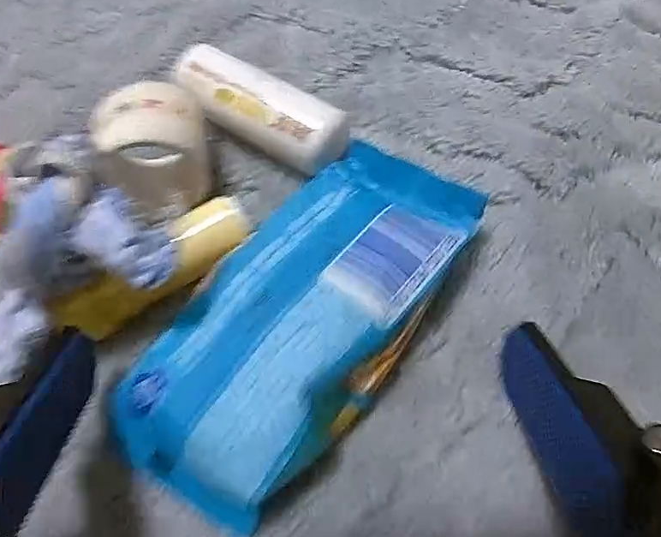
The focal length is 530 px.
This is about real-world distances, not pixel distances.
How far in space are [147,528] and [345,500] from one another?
0.143ft

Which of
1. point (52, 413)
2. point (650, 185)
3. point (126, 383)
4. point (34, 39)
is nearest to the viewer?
point (52, 413)

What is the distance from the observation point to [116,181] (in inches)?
4.59

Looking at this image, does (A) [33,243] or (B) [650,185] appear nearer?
(A) [33,243]

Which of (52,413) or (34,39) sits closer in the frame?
(52,413)

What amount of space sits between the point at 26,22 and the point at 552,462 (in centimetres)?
27.9

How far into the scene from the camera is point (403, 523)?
3.88 inches

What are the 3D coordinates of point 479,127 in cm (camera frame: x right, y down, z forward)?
(4.5, -4.0, 14.7)

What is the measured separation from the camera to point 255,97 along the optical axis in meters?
0.134

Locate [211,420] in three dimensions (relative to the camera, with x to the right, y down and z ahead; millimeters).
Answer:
(-22, 30, 97)

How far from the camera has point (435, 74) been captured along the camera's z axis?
161mm

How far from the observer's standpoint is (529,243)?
0.417ft

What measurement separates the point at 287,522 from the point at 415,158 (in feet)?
0.326

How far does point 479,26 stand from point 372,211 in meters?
0.100

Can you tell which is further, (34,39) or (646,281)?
(34,39)

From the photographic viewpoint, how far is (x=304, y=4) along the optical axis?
0.187m

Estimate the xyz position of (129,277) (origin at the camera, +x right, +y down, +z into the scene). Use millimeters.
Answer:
(-39, 3, 97)

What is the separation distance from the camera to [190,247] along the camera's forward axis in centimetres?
12.6

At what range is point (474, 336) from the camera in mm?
117

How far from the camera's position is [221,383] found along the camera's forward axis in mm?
100

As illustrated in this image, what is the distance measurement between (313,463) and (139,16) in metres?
0.192

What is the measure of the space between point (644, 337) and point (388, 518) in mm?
72

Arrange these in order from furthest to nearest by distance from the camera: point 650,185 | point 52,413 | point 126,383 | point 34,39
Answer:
point 34,39 → point 650,185 → point 126,383 → point 52,413
